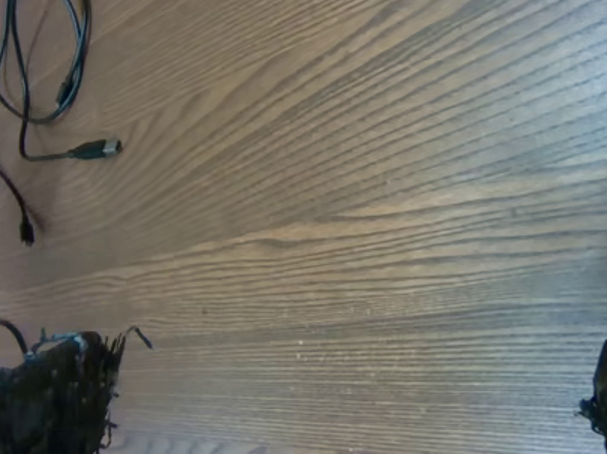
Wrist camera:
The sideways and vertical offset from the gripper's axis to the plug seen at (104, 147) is 239 mm to the left and 85 mm down.
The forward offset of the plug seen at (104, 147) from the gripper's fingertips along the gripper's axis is 344 mm.
